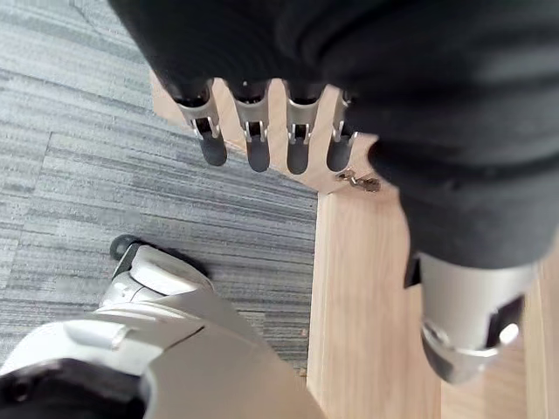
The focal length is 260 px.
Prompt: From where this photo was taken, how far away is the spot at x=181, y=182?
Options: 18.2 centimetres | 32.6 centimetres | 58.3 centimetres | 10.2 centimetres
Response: 58.3 centimetres

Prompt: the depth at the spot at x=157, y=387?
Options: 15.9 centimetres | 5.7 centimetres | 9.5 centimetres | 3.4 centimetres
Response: 9.5 centimetres

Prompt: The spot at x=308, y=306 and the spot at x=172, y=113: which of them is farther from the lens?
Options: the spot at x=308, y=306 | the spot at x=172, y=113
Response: the spot at x=308, y=306

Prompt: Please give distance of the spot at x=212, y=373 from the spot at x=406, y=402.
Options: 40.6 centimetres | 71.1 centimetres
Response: 71.1 centimetres

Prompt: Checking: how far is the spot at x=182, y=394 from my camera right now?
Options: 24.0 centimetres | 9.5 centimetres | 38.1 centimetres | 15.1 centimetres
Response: 9.5 centimetres

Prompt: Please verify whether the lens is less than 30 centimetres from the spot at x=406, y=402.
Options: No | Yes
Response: No

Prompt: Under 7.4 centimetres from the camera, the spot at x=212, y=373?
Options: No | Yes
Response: No

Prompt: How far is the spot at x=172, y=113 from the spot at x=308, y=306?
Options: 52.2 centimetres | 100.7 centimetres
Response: 52.2 centimetres

